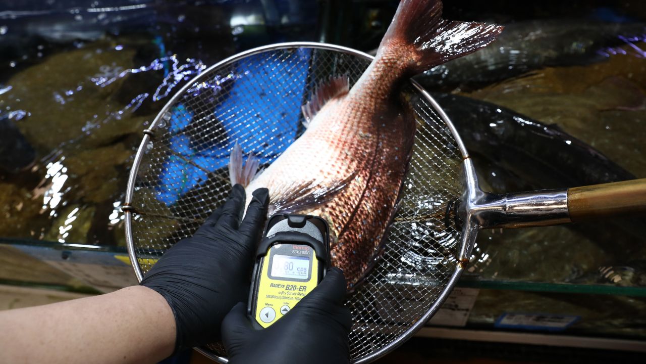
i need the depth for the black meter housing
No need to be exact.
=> 41 centimetres
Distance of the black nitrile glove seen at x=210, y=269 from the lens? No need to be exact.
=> 44 centimetres
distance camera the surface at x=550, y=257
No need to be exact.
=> 55 centimetres
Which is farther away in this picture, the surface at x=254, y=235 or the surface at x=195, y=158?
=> the surface at x=195, y=158
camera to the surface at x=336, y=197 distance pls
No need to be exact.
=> 50 centimetres
